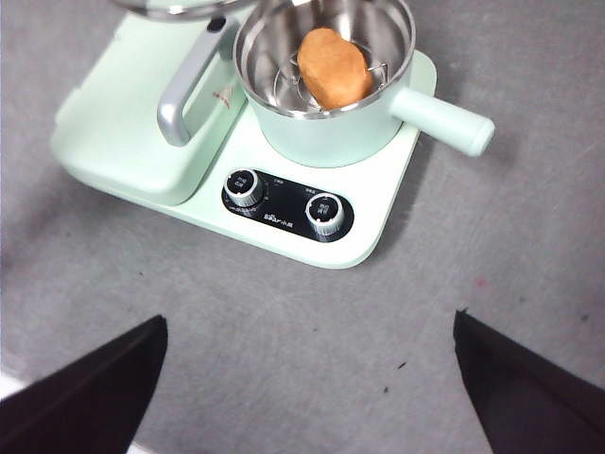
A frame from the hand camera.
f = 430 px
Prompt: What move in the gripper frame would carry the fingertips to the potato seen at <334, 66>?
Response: right 20 millimeters, up 67 millimeters and forward 282 millimeters

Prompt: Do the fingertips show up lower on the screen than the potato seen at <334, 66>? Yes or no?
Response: yes

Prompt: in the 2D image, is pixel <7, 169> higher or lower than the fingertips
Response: higher

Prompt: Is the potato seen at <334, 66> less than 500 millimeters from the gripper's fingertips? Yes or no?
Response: yes

